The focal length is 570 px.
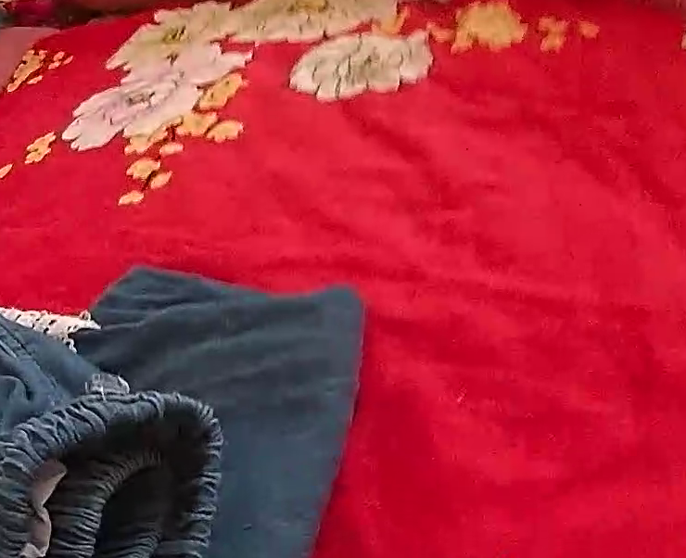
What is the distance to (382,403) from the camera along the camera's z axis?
7.54 inches

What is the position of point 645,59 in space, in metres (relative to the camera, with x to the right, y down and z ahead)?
(0.229, -0.178, 0.368)

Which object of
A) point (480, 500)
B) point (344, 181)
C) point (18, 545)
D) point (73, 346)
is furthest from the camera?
point (344, 181)

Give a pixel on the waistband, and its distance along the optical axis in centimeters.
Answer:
(115, 527), 13.2 centimeters

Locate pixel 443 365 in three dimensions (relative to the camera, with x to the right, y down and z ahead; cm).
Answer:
(3.6, 3.0, 20.1)

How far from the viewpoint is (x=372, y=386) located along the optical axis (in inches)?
7.80

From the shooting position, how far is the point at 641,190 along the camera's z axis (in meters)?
0.26

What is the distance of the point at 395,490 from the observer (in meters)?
0.17

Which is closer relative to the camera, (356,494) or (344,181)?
(356,494)

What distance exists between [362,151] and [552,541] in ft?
0.77

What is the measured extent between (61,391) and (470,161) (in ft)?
0.76

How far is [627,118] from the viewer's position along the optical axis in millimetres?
316

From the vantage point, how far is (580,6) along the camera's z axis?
44.6cm

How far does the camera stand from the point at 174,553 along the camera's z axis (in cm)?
13.1

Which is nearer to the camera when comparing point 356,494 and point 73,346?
point 356,494

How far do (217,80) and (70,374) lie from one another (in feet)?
1.06

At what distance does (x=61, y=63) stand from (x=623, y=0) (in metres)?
0.62

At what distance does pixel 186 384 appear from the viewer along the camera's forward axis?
0.19m
